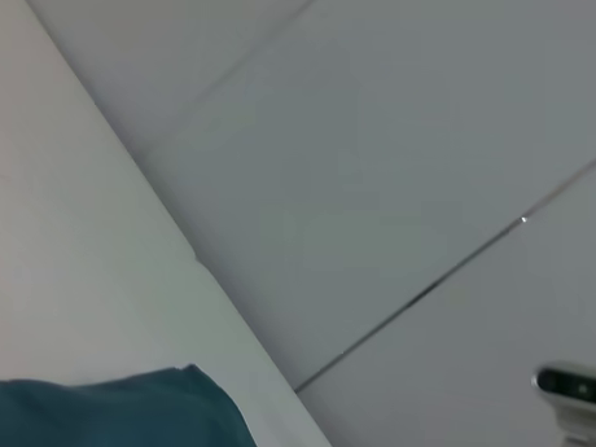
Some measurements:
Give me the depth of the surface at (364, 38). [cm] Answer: 100.0 centimeters
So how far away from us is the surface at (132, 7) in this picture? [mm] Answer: 1104 millimeters
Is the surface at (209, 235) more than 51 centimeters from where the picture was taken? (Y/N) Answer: Y
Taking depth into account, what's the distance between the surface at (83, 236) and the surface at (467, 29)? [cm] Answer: 53.9 centimeters
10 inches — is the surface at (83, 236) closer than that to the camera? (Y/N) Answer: N
